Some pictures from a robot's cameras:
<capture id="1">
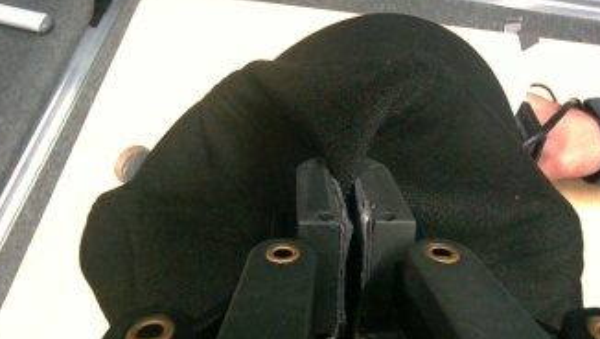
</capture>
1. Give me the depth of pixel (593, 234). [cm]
38.4
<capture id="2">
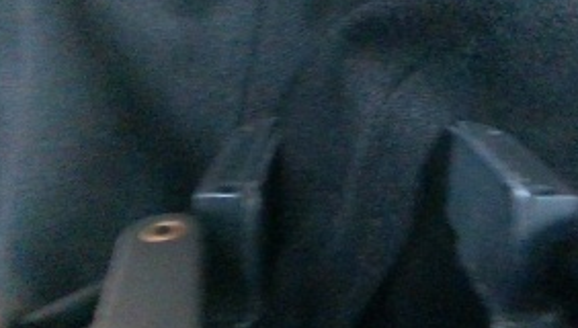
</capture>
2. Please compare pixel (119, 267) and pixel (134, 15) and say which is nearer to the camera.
pixel (119, 267)
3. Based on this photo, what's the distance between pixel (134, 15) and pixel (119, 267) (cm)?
8.9
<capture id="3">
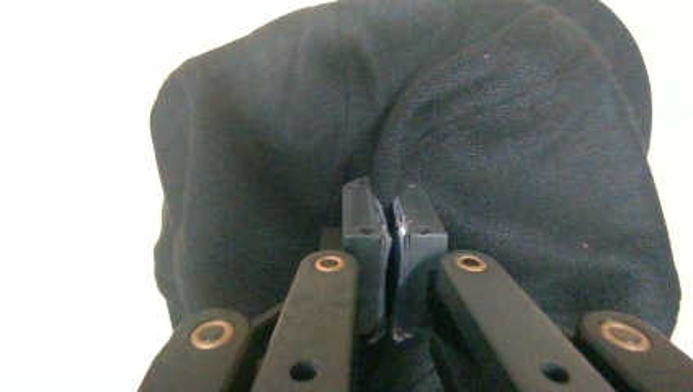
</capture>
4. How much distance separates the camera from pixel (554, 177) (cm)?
11.4
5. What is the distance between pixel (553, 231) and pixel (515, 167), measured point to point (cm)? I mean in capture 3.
2.4
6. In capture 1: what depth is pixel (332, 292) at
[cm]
8.3
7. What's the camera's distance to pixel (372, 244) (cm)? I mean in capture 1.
8.0
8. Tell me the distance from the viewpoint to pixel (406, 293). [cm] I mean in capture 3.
8.5
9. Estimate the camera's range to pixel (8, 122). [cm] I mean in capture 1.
124.0
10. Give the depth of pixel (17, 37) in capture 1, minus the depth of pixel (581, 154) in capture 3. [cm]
124.4
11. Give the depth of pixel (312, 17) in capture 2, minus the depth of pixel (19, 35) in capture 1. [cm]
-122.9
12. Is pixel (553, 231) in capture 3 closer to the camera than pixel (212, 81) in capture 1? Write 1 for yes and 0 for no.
1
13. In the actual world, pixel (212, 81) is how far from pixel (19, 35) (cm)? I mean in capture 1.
126.5
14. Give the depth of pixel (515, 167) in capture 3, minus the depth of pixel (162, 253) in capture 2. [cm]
4.5
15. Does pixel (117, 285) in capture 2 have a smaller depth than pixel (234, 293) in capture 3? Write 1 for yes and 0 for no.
1
